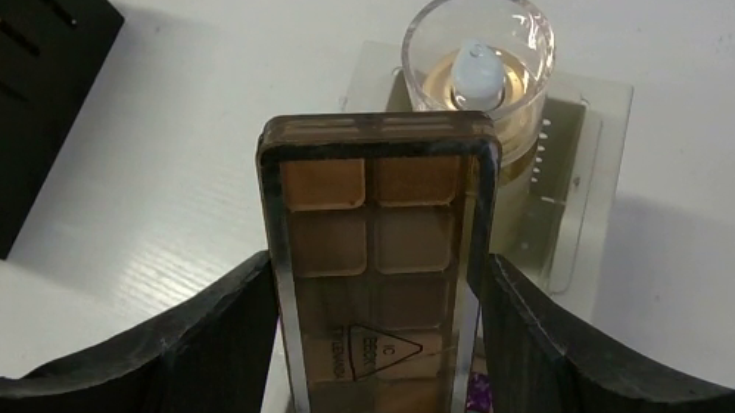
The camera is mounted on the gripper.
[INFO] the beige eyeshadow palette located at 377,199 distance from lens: 12.7cm
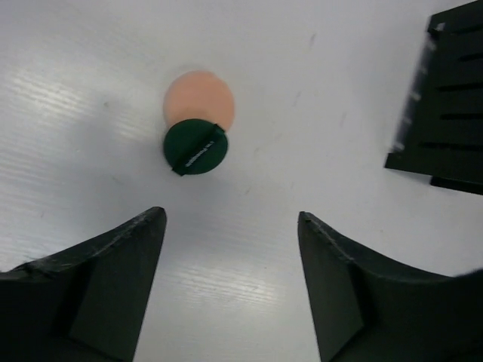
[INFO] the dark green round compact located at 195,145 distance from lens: 23.4cm
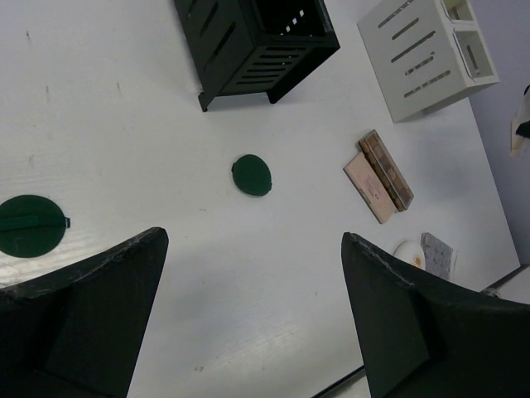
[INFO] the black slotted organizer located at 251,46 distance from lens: 27.8cm
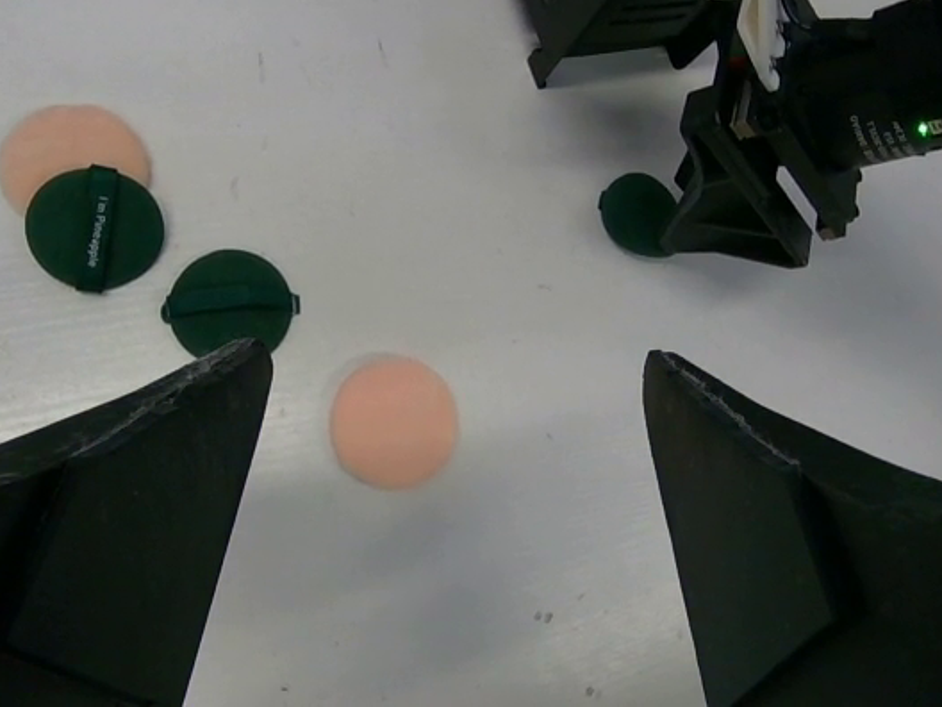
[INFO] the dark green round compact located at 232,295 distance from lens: 31.1cm
